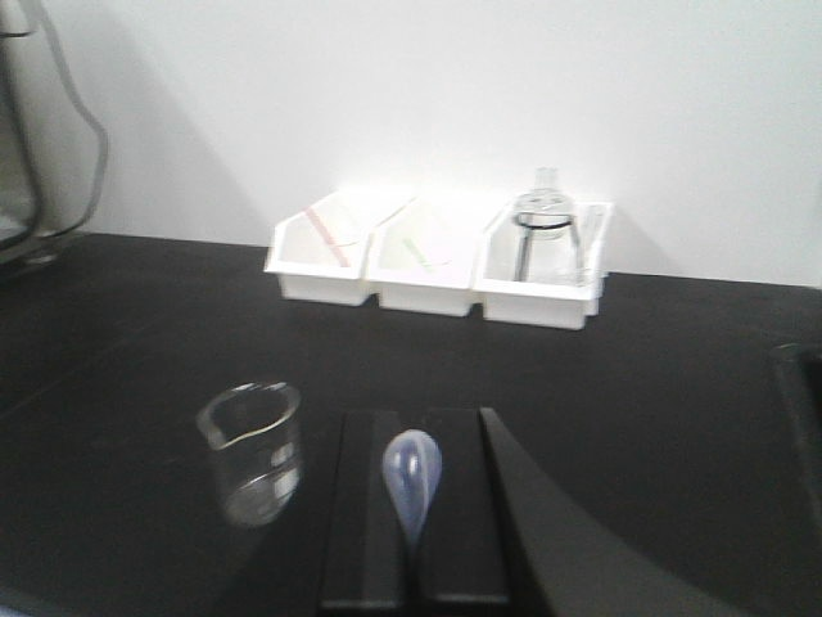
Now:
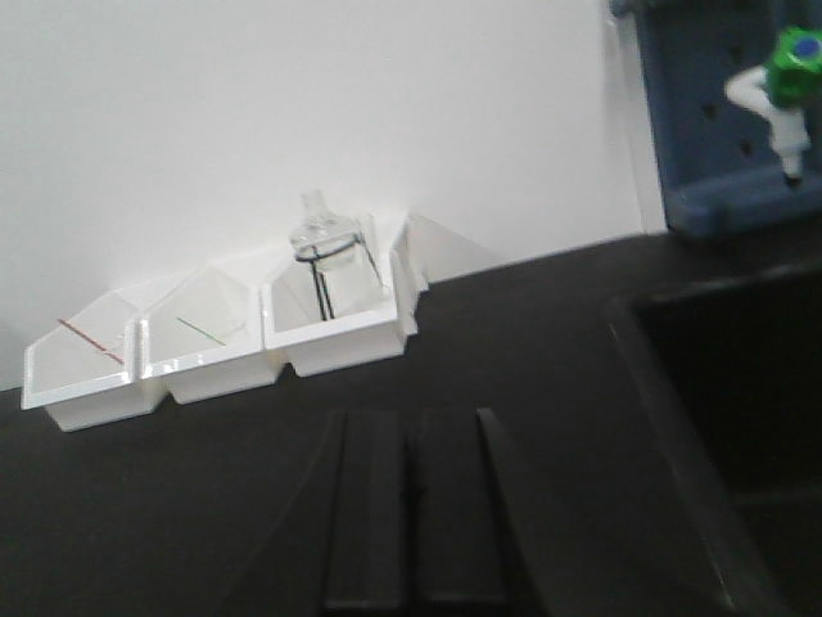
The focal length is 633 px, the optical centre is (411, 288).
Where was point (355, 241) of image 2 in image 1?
[568, 222]
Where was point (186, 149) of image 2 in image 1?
[441, 96]
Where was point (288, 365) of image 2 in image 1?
[478, 305]
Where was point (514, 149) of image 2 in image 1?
[732, 181]
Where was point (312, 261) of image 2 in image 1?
[526, 227]
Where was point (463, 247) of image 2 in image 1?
[649, 250]
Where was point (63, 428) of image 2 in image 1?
[284, 294]
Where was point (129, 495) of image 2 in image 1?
[350, 366]
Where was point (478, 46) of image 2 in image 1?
[736, 82]
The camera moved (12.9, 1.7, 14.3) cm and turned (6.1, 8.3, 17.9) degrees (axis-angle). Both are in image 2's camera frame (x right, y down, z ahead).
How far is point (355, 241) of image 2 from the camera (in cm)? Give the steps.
Match in image 1: (568, 222)
Lens distortion: small
Without the rotation = (568, 222) rotated by (-6.1, -8.3, -17.9) degrees = (457, 260)
Parallax in x = 457 - 355 = 102 px
Pixels from centre = 457 - 411 = 46 px
Depth = (focal length * move right - pixels from centre * move ahead) / parallax = (633 * 12.9 - 46 * 14.3) / 102 = (8165.7 - 657.8) / 102 = 7507.9 / 102 = 73.6 cm
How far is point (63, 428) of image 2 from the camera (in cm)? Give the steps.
Match in image 1: (284, 294)
Lens distortion: small
Without the rotation = (284, 294) rotated by (-6.1, -8.3, -17.9) degrees = (204, 418)
Parallax in x = 204 - 63 = 141 px
Pixels from centre = 204 - 411 = -207 px
Depth = (focal length * move right - pixels from centre * move ahead) / parallax = (633 * 12.9 - (-207) * 14.3) / 141 = (8165.7 - (-2960.1)) / 141 = 11125.8 / 141 = 78.9 cm
